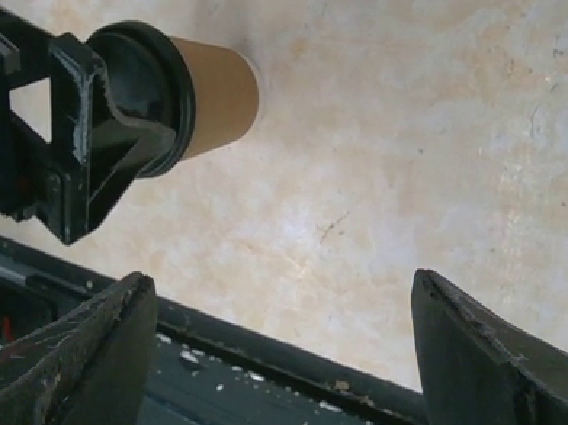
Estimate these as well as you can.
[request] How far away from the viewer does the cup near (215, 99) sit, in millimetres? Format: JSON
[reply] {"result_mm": 366}
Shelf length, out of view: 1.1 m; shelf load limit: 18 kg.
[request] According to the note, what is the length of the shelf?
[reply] 1.1 m
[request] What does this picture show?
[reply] A brown cup with a dark lid lies on a pale, mottled surface beside a dark, worn edge, with black gripper parts in view.
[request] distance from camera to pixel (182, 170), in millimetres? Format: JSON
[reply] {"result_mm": 480}
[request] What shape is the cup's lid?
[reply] The lid is round.
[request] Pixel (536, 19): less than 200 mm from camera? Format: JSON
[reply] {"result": false}
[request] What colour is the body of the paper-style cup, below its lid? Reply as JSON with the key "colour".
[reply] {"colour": "brown"}
